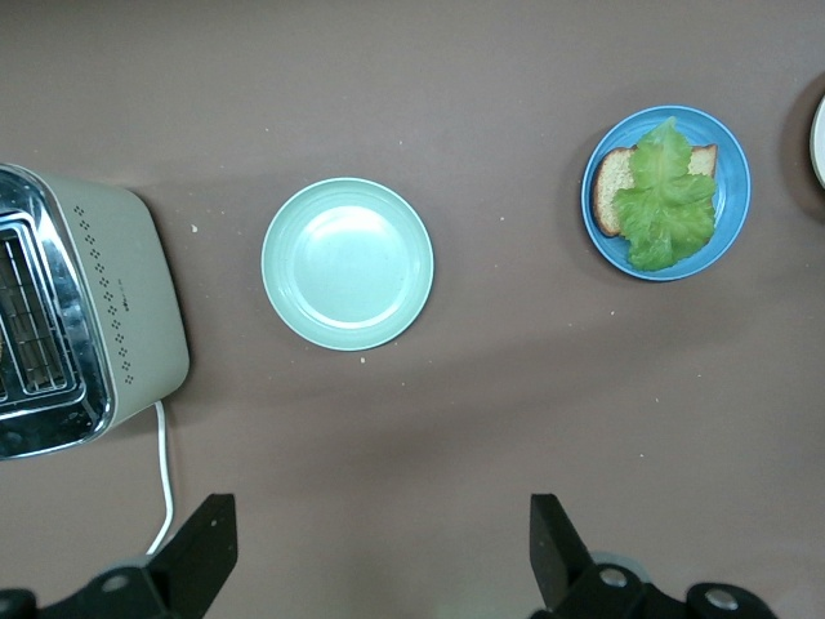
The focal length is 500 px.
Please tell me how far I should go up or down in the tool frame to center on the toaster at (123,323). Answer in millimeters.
28 mm up

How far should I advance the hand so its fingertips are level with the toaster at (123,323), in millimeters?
308 mm

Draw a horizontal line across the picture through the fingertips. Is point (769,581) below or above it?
below

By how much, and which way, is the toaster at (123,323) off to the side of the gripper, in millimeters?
268 mm to the left

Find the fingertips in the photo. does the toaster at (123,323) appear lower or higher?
higher

